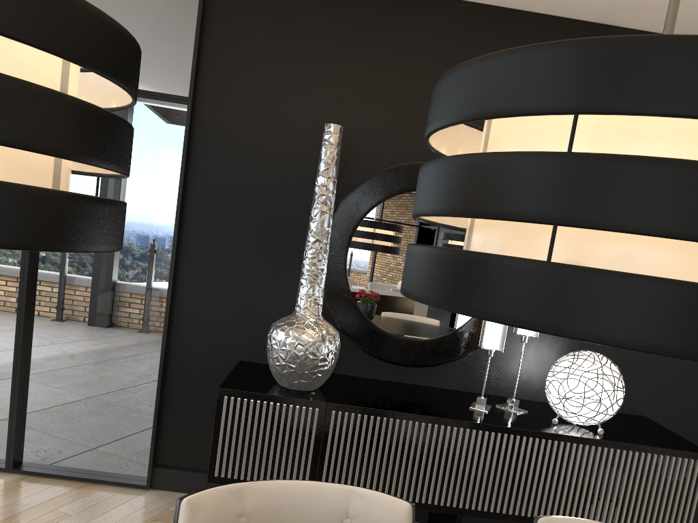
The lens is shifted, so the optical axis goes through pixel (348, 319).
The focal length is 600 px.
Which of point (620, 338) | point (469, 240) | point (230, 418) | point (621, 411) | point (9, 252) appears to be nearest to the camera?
point (620, 338)

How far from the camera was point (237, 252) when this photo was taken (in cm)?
312

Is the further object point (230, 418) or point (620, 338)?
point (230, 418)

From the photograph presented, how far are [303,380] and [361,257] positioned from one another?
0.78 metres

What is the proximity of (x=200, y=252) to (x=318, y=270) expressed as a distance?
75 cm

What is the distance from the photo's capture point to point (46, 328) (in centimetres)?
314

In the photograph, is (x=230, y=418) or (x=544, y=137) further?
(x=230, y=418)

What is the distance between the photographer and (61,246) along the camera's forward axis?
0.64 meters

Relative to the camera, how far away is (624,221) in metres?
0.51

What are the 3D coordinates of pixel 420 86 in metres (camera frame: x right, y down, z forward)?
(0.36, -1.18, 3.04)

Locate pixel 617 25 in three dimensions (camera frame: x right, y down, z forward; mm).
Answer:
(1351, -1480, 3030)

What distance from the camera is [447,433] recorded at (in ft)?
8.71

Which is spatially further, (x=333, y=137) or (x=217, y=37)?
(x=217, y=37)

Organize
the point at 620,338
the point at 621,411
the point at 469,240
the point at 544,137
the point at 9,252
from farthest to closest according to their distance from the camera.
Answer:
the point at 621,411, the point at 9,252, the point at 469,240, the point at 544,137, the point at 620,338

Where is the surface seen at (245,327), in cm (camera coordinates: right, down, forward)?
(-55, 5, 318)

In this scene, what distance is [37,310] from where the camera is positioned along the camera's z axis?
3.12 metres

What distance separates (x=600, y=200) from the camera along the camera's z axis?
0.52 meters

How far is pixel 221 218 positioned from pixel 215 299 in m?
0.43

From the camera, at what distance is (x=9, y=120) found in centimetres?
57

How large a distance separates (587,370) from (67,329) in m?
2.59

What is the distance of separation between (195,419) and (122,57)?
2.74 metres

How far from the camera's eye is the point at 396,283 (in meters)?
3.15

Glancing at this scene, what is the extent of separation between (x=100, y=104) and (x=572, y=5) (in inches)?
106
